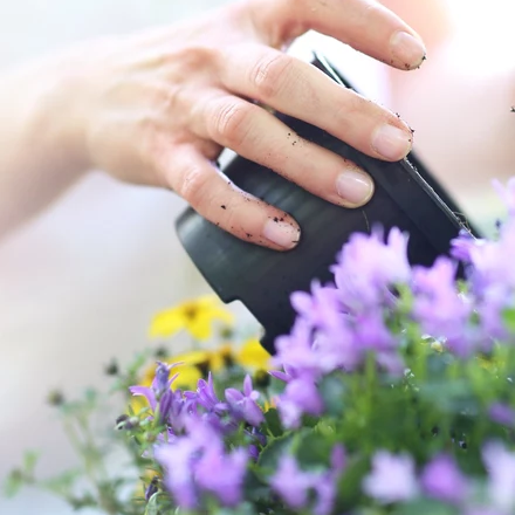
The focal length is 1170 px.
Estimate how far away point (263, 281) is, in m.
0.43
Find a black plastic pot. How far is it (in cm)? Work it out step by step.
Position in the image: (318, 227)
Edges: (198, 268), (438, 185)
Size in the image = sqrt((438 - 198)**2 + (268 - 185)**2) = 254 px
Actual size ~ 9.3 cm
Distance = focal length * actual size / size in the image = 1170 * 9.3 / 254 = 42.8 cm
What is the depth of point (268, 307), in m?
0.43
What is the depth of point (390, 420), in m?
0.31
